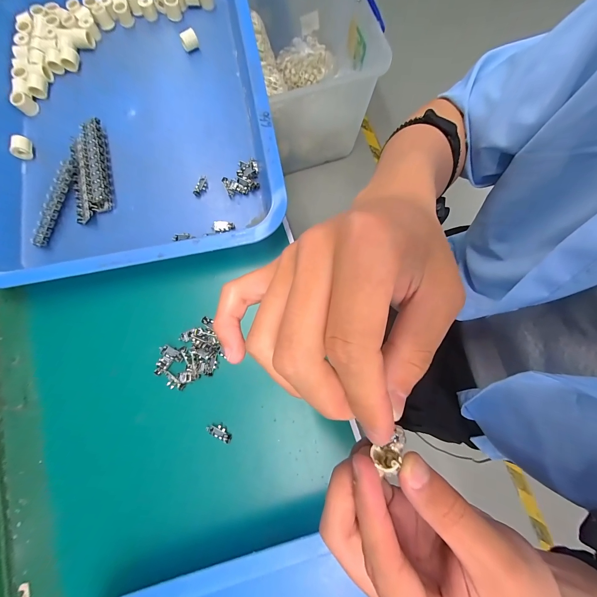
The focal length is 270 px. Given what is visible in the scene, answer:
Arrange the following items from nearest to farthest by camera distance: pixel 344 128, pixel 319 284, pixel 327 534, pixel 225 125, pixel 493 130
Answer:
pixel 319 284 → pixel 327 534 → pixel 493 130 → pixel 225 125 → pixel 344 128

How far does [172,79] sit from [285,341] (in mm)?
435

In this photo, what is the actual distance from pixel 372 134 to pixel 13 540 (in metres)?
1.52

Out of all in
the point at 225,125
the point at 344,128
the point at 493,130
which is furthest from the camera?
the point at 344,128

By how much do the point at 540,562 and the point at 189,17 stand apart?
650mm

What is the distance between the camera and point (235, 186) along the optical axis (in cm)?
32.4

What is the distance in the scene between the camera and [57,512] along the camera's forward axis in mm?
264

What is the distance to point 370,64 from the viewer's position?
90.6 cm

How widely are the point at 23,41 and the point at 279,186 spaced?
0.42 m

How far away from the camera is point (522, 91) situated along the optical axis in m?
0.22

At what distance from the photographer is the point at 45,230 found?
0.32 meters

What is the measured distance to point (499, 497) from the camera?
0.53 meters

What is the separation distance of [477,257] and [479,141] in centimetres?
13.3

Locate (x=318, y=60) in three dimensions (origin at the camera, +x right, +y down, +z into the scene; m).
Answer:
(0.078, -0.923, 1.044)

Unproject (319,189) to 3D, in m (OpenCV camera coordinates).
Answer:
(0.085, -0.451, 1.117)

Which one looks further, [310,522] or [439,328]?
[310,522]

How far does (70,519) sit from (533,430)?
475mm

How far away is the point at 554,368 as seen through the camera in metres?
0.25

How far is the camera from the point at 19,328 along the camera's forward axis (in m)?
0.30

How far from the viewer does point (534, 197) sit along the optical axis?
9.40 inches

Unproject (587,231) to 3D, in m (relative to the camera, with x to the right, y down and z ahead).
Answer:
(0.202, -0.047, 0.189)

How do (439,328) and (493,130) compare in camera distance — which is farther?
(493,130)

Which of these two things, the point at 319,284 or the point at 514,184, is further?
the point at 514,184
